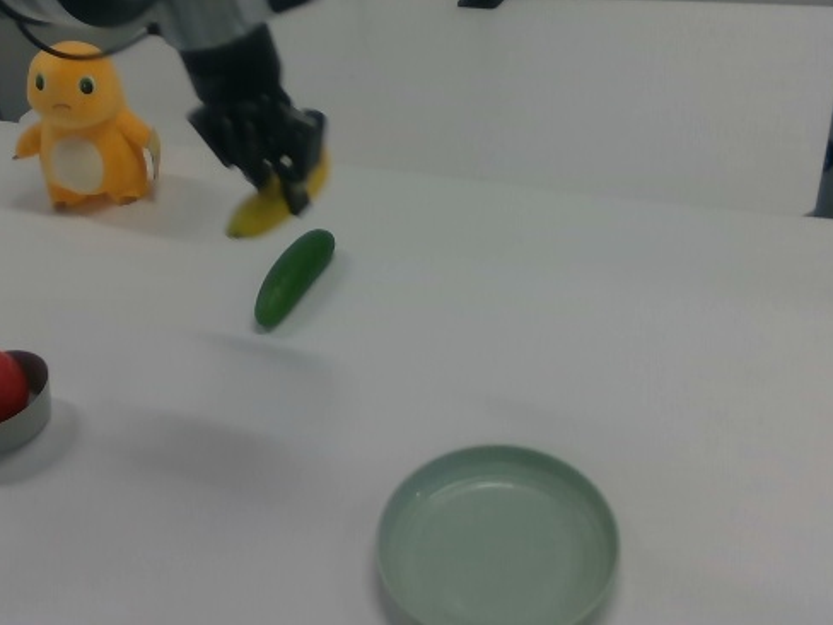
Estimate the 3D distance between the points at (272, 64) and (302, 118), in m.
0.05
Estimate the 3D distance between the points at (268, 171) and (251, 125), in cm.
8.0
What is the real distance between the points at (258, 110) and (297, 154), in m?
0.05
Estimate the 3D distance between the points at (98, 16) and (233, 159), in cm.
24.0
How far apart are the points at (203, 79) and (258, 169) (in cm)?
12.0
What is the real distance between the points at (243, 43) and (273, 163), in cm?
11.5
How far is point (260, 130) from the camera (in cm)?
83.8
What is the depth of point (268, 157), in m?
0.85
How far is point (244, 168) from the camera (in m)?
0.89
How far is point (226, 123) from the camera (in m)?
0.85
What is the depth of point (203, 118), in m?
0.89
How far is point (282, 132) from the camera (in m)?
0.85
